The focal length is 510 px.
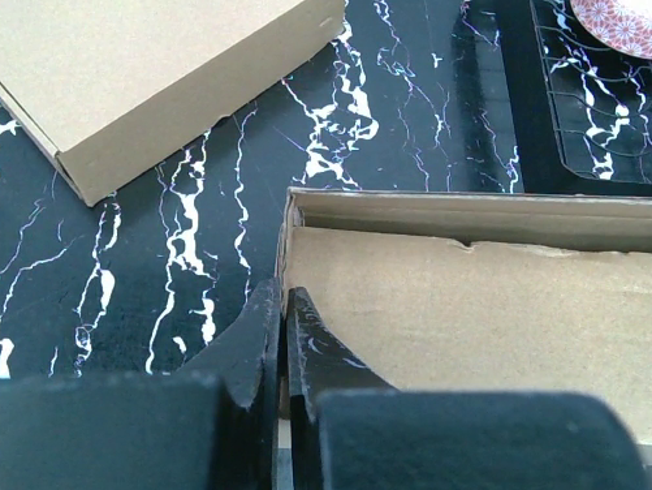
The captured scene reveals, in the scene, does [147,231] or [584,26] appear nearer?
[147,231]

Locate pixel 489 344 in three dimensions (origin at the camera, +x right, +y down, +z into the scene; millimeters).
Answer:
(49, 30, 155)

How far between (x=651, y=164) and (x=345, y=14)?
0.923 ft

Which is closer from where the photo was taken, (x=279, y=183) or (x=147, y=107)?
(x=147, y=107)

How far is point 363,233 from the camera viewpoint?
0.18 m

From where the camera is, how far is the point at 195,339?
1.057ft

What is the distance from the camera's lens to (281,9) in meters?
0.36

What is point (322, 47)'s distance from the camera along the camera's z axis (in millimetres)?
429

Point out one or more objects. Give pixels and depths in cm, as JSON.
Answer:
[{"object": "box", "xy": [501, 306], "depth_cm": 16.1}]

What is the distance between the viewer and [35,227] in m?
0.34

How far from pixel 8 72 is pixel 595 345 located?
36.0 cm

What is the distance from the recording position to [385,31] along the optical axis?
44.6cm

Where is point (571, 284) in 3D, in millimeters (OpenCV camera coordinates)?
(77, 12, 164)

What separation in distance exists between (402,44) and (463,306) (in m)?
0.34

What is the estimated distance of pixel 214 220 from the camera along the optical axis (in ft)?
1.17

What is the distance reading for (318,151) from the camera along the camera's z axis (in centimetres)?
38.9

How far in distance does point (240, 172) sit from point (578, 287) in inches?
10.38

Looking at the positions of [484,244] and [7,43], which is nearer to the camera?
[484,244]
